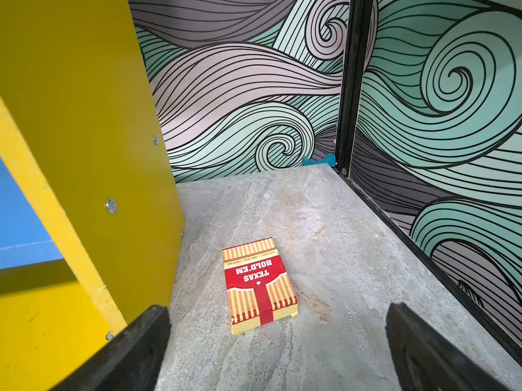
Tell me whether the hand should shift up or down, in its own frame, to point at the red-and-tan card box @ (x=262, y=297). Down.
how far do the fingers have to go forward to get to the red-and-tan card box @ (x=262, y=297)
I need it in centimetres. 9.1 centimetres.
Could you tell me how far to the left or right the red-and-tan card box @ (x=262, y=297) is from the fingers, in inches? Left by 0.5 inches.
